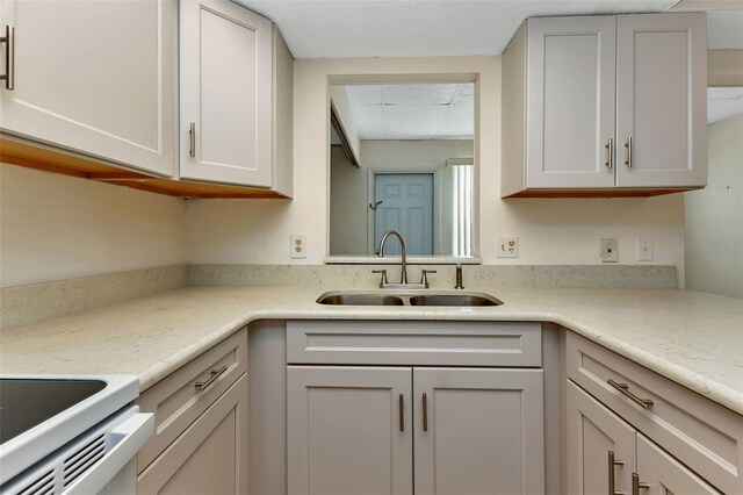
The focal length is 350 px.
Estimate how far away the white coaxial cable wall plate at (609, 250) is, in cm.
177.2
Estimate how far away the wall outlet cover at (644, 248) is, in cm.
175.9
